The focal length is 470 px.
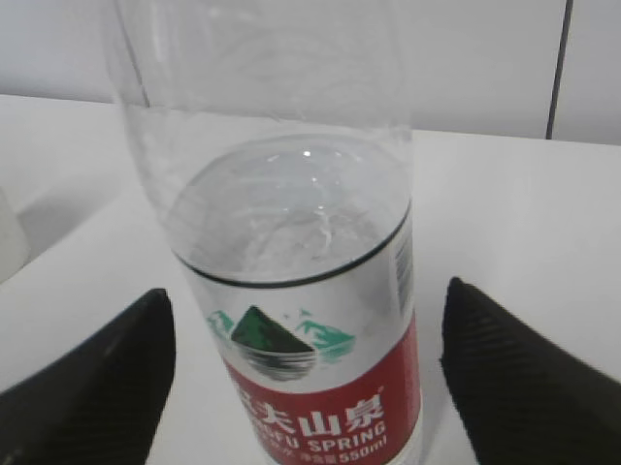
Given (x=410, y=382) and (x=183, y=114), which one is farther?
(x=183, y=114)

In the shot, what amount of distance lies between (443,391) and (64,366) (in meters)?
0.168

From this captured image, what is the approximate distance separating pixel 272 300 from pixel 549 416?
56 millimetres

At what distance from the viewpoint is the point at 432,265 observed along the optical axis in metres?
0.266

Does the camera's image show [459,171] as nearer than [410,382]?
No

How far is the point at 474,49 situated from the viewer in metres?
0.347

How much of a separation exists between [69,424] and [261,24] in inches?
15.31

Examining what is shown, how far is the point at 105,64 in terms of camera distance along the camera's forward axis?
1.696 ft

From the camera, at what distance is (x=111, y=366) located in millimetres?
83

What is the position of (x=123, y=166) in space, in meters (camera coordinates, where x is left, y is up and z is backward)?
(0.167, 0.043, -0.423)

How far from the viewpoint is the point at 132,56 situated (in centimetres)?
49.2

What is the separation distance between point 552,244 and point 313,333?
20.3 cm

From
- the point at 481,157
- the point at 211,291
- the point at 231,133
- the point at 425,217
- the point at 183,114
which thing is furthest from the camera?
the point at 183,114

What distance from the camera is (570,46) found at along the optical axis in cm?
32.1

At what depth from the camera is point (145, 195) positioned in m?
0.377

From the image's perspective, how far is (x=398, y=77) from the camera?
385mm

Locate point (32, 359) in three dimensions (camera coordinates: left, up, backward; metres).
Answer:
(0.152, -0.079, -0.260)

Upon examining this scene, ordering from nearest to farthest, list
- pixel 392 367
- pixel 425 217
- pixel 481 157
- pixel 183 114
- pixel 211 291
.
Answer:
pixel 211 291
pixel 392 367
pixel 425 217
pixel 481 157
pixel 183 114

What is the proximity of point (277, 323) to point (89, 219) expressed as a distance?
0.300 meters

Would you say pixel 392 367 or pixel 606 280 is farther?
pixel 606 280

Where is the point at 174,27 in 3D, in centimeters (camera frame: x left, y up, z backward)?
(12.9, 17.5, -44.7)

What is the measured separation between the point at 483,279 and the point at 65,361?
0.711ft

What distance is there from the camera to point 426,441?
0.630ft
